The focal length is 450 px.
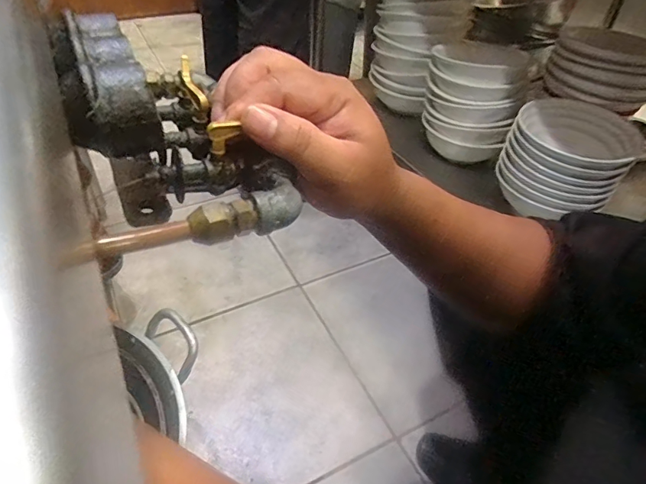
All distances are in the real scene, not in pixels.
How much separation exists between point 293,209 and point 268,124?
0.045 m

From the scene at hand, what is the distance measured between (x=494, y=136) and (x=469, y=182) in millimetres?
122

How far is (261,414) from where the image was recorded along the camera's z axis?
843 millimetres

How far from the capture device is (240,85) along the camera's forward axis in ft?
0.792

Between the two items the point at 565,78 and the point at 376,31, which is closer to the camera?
the point at 565,78

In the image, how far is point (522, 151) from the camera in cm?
85.1

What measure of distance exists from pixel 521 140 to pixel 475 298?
59.7 centimetres

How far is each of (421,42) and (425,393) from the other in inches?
32.76

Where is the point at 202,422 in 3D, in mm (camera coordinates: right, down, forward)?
(-218, 326, 814)

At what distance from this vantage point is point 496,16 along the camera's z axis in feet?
4.223

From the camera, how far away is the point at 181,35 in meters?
2.328

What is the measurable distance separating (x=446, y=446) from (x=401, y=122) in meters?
0.896

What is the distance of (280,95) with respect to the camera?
23.1 cm

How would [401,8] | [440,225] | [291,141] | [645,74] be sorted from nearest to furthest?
[291,141] < [440,225] < [645,74] < [401,8]

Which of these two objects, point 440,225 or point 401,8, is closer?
point 440,225

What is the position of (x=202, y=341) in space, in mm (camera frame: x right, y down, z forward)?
(-249, 207, 937)

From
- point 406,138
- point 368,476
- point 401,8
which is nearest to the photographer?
point 368,476

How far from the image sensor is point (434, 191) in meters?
0.325

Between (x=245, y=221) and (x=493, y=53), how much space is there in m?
1.104

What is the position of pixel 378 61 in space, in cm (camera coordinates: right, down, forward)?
(15.0, -49.4, 123.1)

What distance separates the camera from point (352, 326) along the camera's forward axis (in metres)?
0.991

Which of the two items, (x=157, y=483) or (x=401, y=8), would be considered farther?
(x=401, y=8)

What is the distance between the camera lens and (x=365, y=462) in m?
0.784
